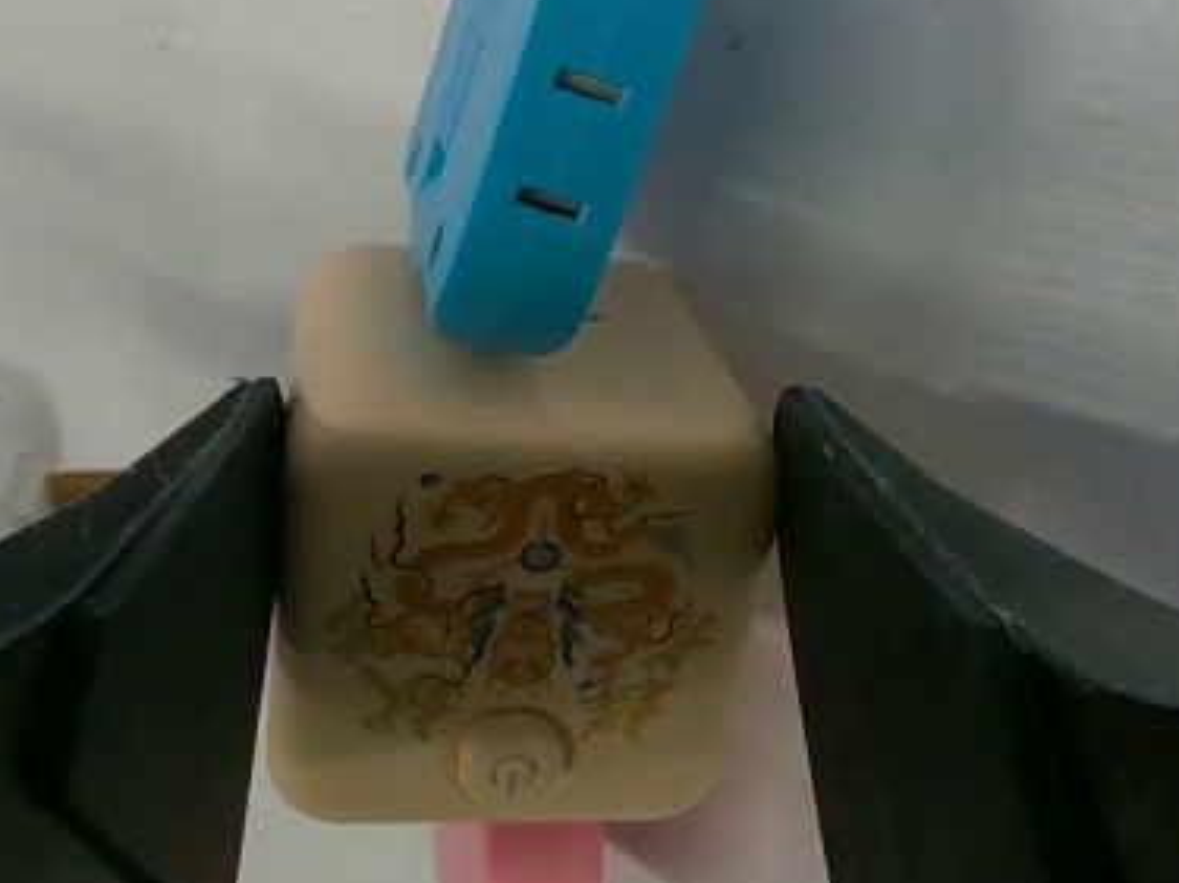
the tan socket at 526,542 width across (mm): 52
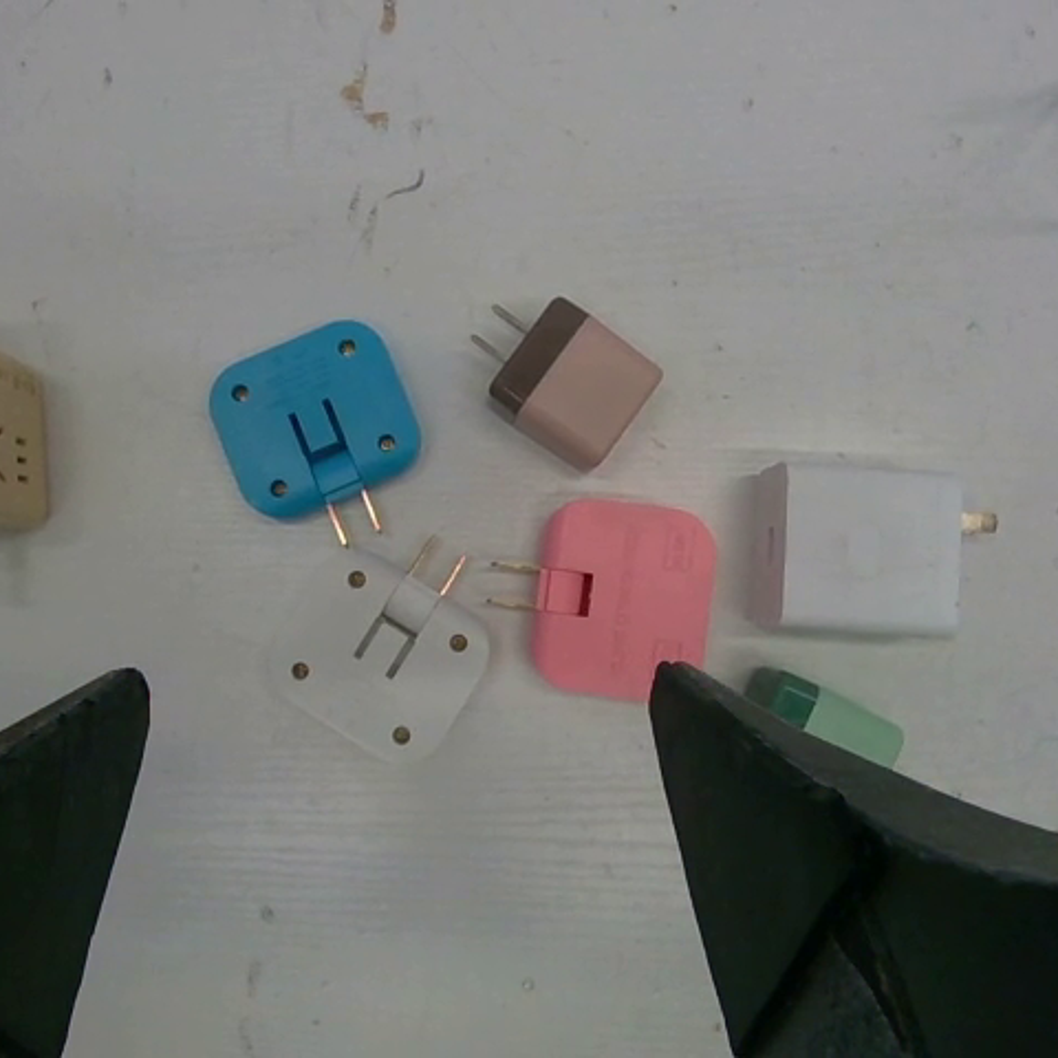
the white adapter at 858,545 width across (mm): 62
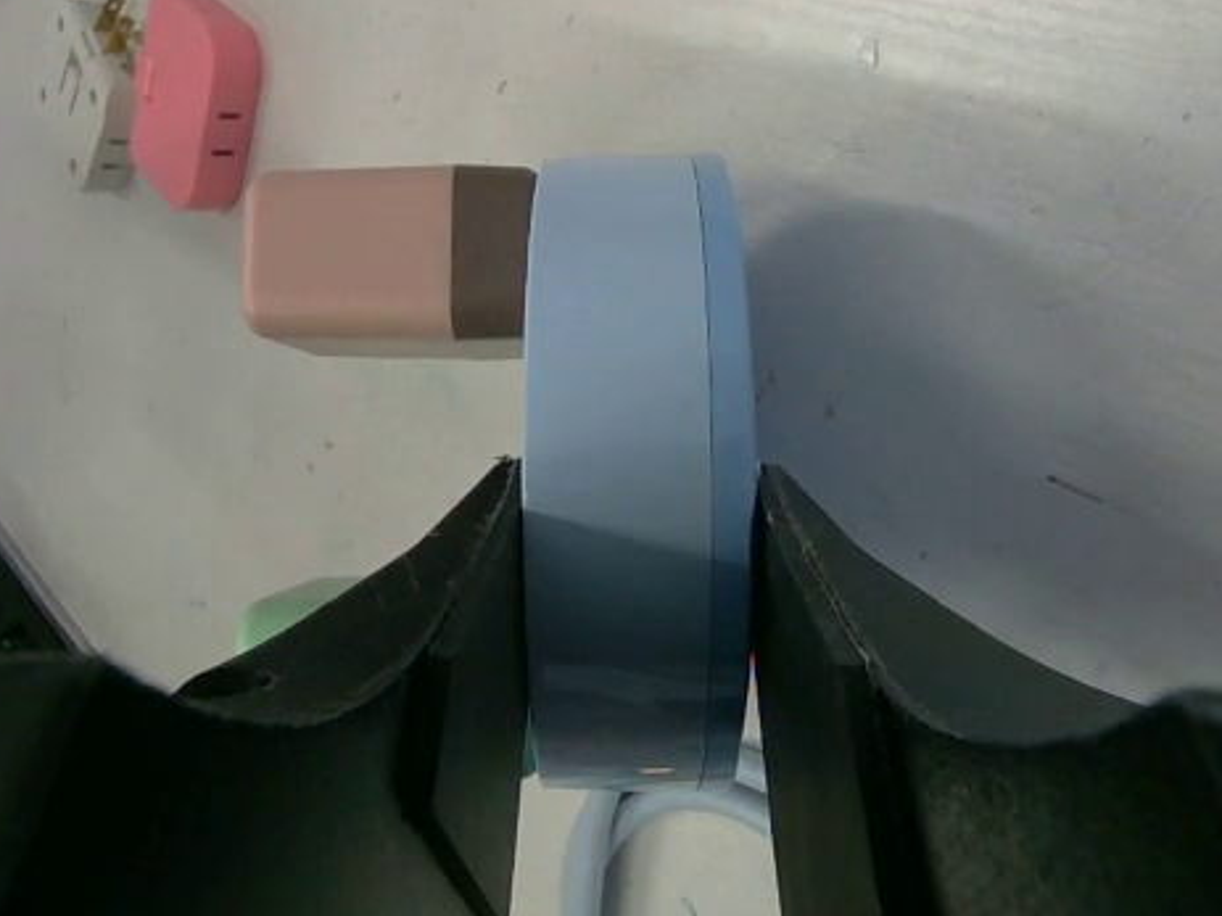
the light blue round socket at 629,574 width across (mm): 27
